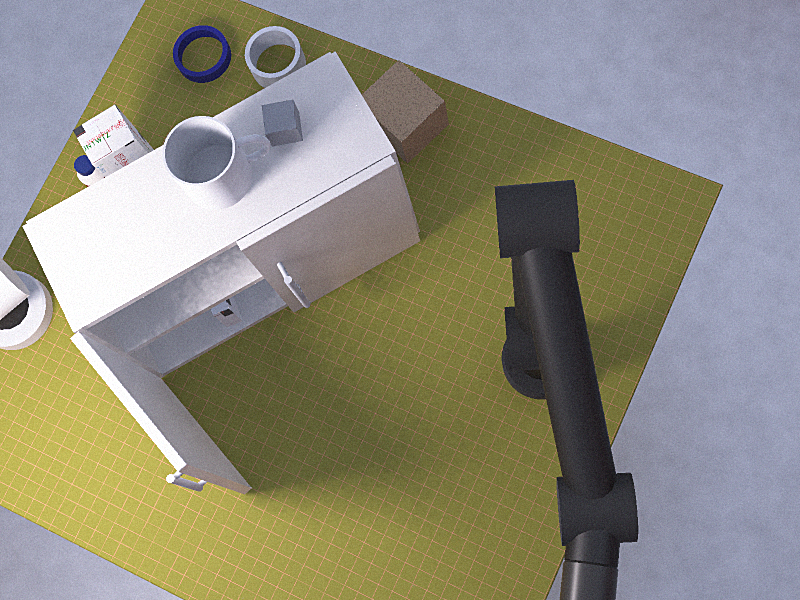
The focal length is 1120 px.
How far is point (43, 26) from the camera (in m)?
2.951
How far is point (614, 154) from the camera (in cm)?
175.4
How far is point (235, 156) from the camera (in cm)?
136.8
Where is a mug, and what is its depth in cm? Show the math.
Pixel: (207, 158)
Edge pixels: (166, 138), (251, 180)
Span in pixels = sqrt((251 - 166)^2 + (180 - 138)^2) = 95 px
Actual span: about 11.8 cm
Depth = focal length * actual span / span in pixels = 1120 * 11.8 / 95 = 139.1 cm
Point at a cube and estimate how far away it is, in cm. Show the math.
Pixel: (282, 123)
Edge pixels: (278, 102), (285, 143)
Span in pixels = sqrt((285 - 278)^2 + (143 - 102)^2) = 42 px
Actual span: about 5.3 cm
Depth = focal length * actual span / span in pixels = 1120 * 5.3 / 42 = 141.3 cm
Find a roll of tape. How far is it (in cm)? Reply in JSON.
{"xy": [188, 39], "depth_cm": 187.7}
